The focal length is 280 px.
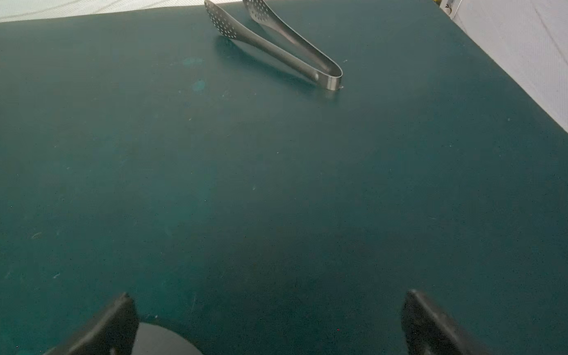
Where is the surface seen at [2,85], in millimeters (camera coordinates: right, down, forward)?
(-308, -94, 273)

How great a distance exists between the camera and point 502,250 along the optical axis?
19.0 centimetres

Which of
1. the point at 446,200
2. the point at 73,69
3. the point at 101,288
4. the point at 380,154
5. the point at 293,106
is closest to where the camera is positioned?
the point at 101,288

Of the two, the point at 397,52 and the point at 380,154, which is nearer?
the point at 380,154

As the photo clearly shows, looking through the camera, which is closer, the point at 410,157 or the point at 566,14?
the point at 410,157

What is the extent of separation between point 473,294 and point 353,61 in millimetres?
222

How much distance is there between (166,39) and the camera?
326 mm

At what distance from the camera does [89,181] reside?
210 mm

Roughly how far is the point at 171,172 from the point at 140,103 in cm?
9.6

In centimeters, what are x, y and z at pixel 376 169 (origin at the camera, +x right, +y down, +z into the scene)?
(7.2, -0.7, 22.1)

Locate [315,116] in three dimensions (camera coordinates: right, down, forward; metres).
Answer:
(0.029, -0.053, 0.252)

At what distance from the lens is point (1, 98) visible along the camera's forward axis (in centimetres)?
26.2

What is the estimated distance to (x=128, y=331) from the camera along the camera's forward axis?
9.5 cm

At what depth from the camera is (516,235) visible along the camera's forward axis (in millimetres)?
195

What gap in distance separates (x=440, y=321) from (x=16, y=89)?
1.312 feet

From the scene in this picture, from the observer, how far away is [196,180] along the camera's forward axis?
0.696ft

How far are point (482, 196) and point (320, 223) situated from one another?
0.389 feet

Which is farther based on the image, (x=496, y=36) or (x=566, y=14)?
(x=496, y=36)

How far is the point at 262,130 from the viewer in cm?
24.2

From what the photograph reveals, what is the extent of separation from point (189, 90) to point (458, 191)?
249 mm

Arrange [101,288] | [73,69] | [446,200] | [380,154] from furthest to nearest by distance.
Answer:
[73,69], [380,154], [446,200], [101,288]

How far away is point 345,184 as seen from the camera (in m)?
0.213

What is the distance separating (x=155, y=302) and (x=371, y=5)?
1.322 feet
